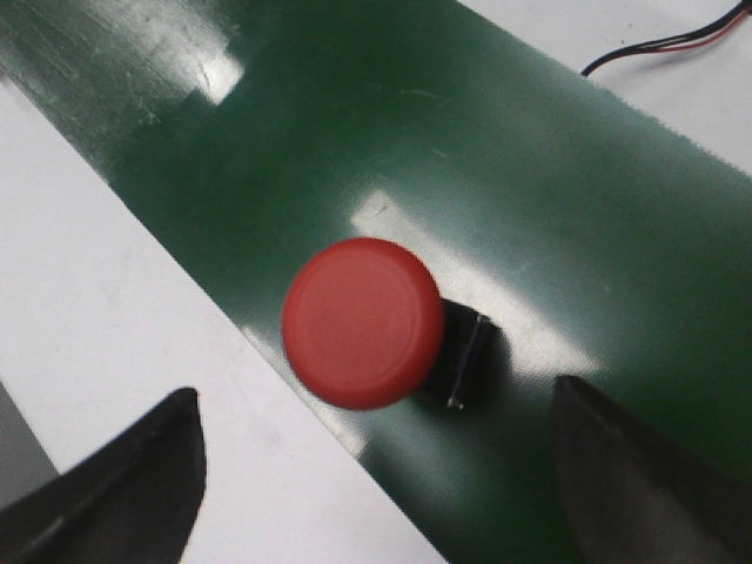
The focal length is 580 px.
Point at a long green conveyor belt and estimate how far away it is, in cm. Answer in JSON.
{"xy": [264, 129], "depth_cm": 23.6}
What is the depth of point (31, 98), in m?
0.286
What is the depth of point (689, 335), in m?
0.171
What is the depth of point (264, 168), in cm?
23.2
